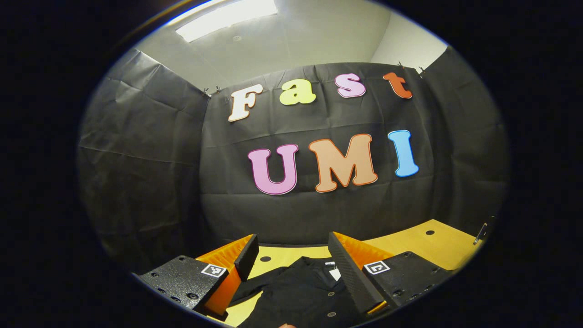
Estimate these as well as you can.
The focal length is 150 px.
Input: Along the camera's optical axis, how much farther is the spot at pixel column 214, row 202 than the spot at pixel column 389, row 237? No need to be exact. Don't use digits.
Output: thirty-three centimetres
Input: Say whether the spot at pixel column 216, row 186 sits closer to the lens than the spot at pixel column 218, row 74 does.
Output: yes
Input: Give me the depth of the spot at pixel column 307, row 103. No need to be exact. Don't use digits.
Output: seventy-seven centimetres
